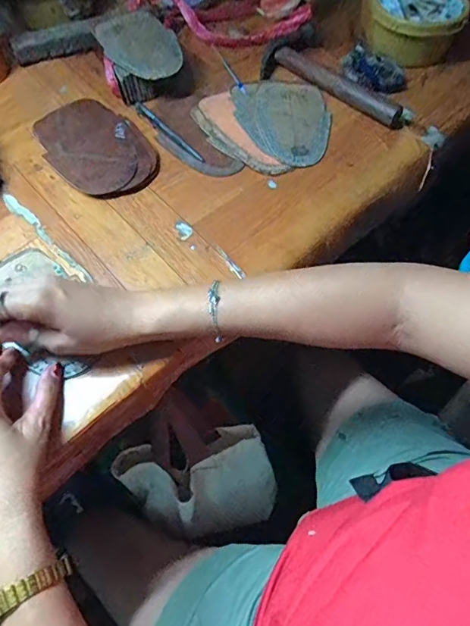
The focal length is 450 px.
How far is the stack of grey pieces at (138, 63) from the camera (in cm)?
58.4
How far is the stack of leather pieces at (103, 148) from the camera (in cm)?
52.8
